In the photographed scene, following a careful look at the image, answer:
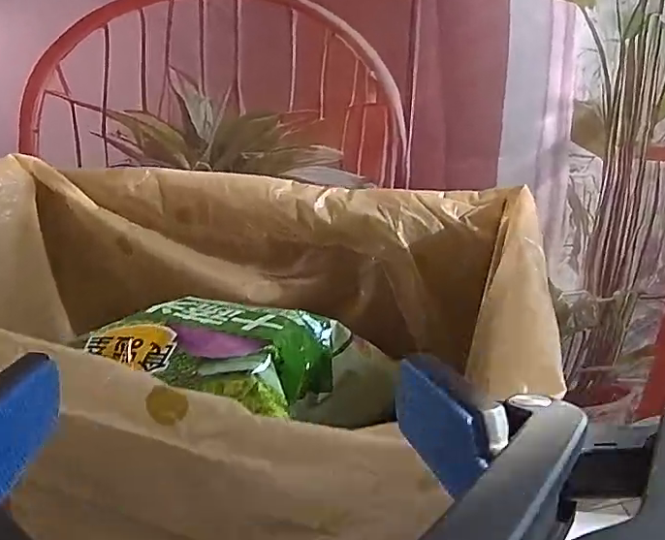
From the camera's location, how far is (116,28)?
649 mm

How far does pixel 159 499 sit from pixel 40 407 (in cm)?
9.4

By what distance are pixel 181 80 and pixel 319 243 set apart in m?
0.386

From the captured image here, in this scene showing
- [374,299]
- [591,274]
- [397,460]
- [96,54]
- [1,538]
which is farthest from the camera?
[591,274]

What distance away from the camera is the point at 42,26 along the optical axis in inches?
24.89

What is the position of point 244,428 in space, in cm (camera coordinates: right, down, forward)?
(-2.1, 4.0, 17.5)

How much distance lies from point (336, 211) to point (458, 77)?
0.435 meters

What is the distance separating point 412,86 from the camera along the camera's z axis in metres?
0.733

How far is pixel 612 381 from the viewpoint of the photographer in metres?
0.956

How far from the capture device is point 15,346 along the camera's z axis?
19.1cm

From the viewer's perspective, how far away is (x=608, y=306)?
906 millimetres

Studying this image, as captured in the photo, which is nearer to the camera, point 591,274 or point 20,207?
point 20,207

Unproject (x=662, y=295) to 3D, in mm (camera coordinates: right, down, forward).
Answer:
(452, 44, 916)

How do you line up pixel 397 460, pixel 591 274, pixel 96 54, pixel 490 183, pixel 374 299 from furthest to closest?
1. pixel 591 274
2. pixel 490 183
3. pixel 96 54
4. pixel 374 299
5. pixel 397 460

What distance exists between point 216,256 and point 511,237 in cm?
16.8

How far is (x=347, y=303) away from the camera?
37.6cm

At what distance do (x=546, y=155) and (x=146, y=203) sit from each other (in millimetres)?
543

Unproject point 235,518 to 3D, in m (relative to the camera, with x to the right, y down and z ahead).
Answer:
(-0.025, 0.068, 0.187)

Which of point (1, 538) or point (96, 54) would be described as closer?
point (1, 538)

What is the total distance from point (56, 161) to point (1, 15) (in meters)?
0.161

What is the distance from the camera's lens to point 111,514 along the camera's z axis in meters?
0.206

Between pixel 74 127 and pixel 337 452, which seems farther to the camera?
pixel 74 127

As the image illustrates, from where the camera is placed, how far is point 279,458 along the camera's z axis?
0.572ft
